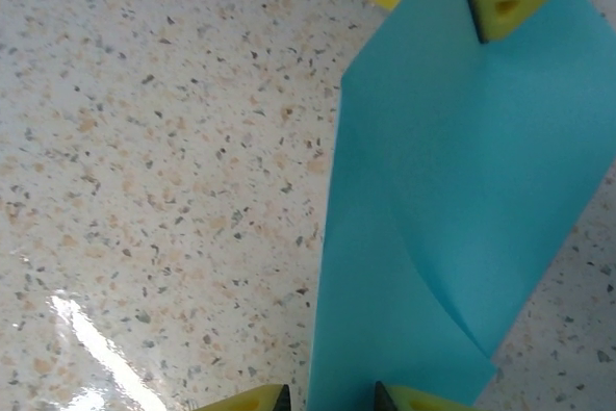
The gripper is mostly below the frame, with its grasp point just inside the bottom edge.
Quick one: depth of the blue paper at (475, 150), in mm?
=> 126 mm
sideways + vertical offset from gripper axis to the blue paper
Give it in mm.
=> right 44 mm and up 45 mm
